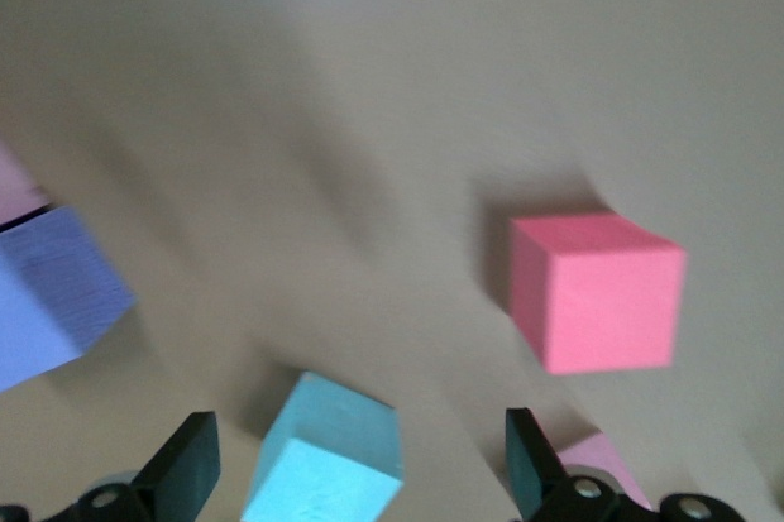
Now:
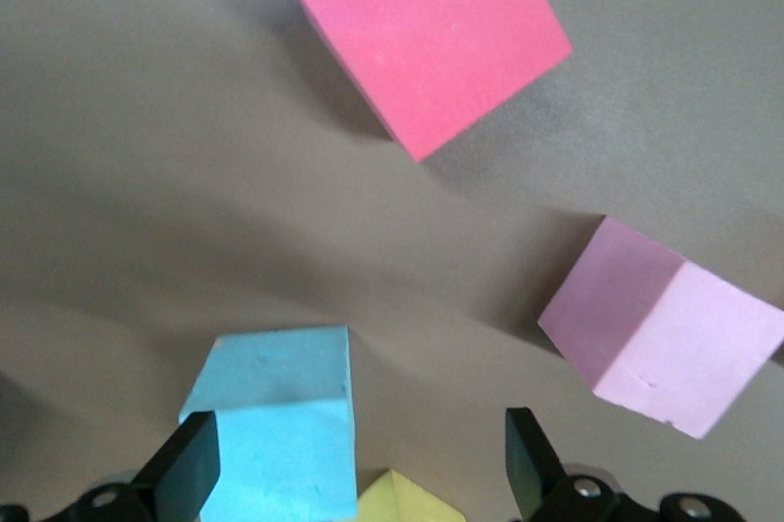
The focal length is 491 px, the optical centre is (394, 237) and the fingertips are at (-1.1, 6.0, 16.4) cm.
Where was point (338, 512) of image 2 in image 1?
out of view
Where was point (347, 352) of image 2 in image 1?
[397, 435]
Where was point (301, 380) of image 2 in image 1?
[365, 444]
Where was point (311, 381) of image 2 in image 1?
[372, 449]
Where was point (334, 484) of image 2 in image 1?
out of view
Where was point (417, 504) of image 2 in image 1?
out of view
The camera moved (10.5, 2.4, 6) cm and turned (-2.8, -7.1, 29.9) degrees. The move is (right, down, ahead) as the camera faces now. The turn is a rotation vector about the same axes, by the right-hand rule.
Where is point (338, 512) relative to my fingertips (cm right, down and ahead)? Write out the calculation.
Same point in image 1: out of view, so can't triangulate
Depth ≈ 19.6 cm
Right of the camera = (x − centre x) × depth / focal length = (338 − 394) × 19.6 / 491 = -2.2 cm
Down from the camera = (y − centre y) × depth / focal length = (512 − 237) × 19.6 / 491 = 11.0 cm
From the fingertips = (right, down, depth) − fingertips = (-2.2, 11.0, 19.6) − (-1.1, 6.0, 16.4) = (-1.1, 5.0, 3.2) cm
If I closed now, would that point be between the fingertips? no
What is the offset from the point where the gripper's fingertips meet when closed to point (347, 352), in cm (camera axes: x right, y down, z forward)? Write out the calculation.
Same point in image 1: (397, 435)
Lens distortion: small
Without the rotation = (397, 435) rotated by (2.8, 7.1, -29.9) degrees = (548, 369)
Parallax in x = 548 − 347 = 201 px
Pixels from centre = 548 − 394 = 154 px
Depth = (focal length × move right − pixels from centre × move ahead) / parallax = (491 × 10.5 − 154 × 6) / 201 = (5155.5 − 924) / 201 = 4231.5 / 201 = 21.1 cm
Right of the camera = (x − centre x) × depth / focal length = (347 − 394) × 21.1 / 491 = -2.0 cm
Down from the camera = (y − centre y) × depth / focal length = (352 − 237) × 21.1 / 491 = 4.9 cm
From the fingertips = (right, down, depth) − fingertips = (-2.0, 4.9, 21.1) − (-1.1, 6.0, 16.4) = (-0.9, -1.1, 4.7) cm
If I closed now, would that point be between the fingertips? no
